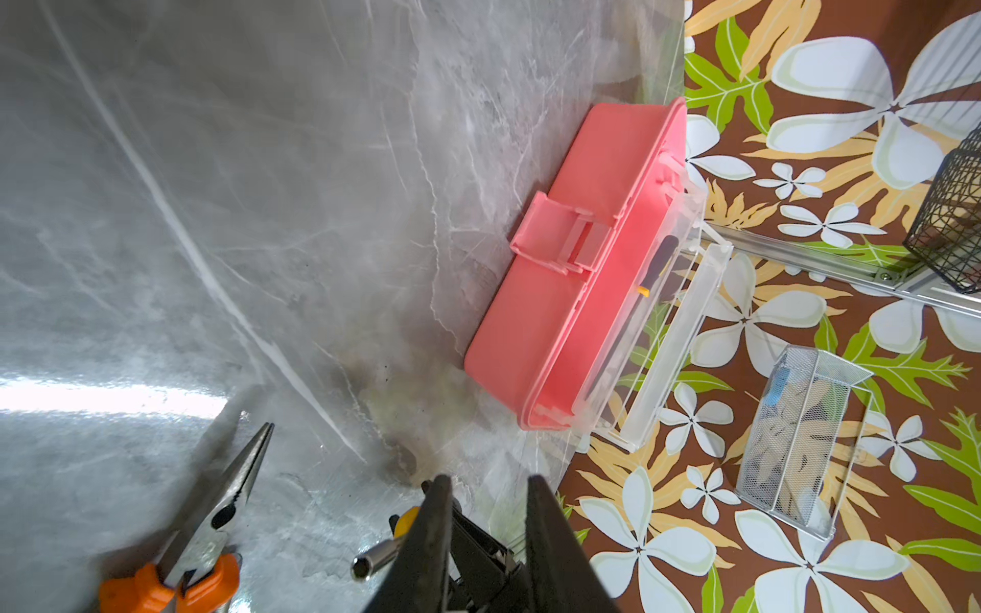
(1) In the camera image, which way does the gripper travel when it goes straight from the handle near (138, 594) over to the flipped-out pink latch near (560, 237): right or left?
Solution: Right
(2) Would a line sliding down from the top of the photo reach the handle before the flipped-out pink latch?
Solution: No
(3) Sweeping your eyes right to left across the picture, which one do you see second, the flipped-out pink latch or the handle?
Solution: The handle
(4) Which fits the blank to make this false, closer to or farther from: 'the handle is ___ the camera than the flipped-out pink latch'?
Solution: Farther from
